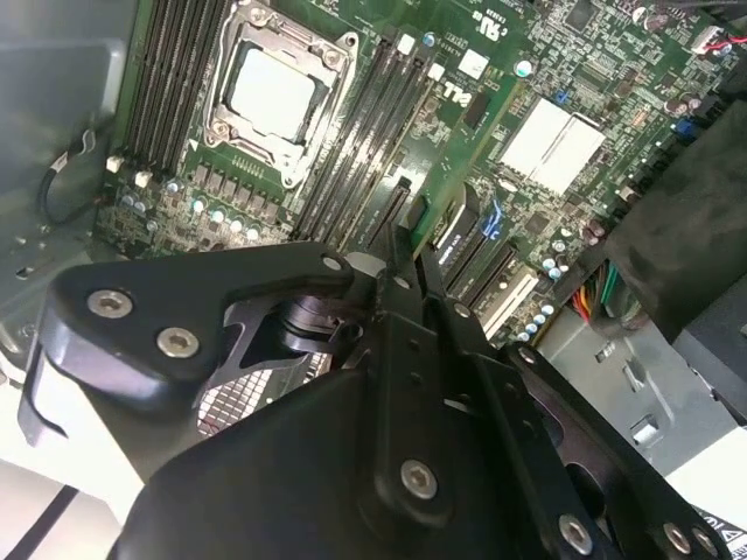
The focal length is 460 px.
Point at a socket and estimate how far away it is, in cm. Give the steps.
Location: (271, 92)
Opposite edges: (213, 75), (335, 115)
Size in the image = √((335 - 213)² + (115 - 75)²) = 128 px
Actual size ≈ 7.7 cm
Distance from the camera = focal length · actual size / size in the image = 460 · 7.7 / 128 = 27.7 cm
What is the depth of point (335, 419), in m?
0.08
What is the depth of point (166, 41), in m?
0.27
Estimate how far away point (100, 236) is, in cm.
34.6
